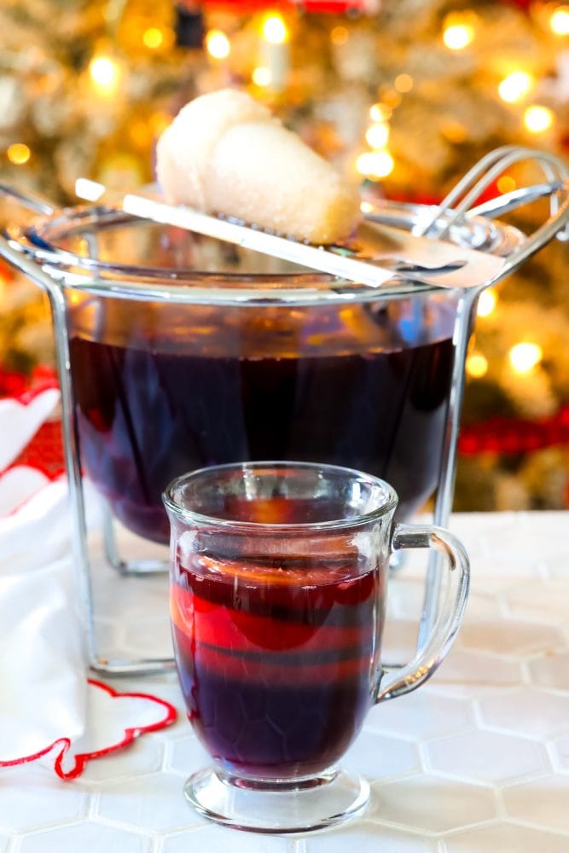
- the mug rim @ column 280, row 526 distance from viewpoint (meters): 0.604
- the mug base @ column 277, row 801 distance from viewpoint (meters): 0.642
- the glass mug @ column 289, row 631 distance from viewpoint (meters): 0.619
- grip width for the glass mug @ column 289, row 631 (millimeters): 106
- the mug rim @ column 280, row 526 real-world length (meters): 0.088
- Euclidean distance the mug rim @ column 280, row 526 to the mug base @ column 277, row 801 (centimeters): 11.4
